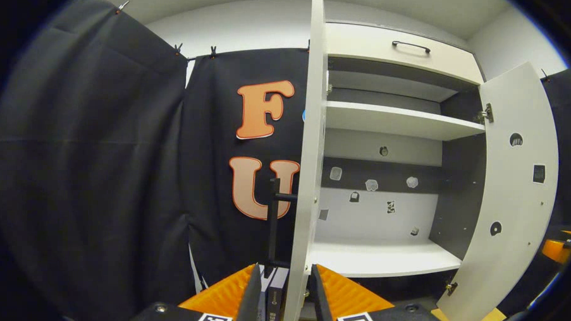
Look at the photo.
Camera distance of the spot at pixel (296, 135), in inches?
34.9
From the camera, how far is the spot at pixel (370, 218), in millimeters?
691
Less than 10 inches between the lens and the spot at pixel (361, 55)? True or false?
false
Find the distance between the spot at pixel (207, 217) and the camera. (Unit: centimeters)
94.9
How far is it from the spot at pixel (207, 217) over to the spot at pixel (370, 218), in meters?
0.774
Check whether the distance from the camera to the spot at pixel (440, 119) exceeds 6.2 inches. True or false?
true
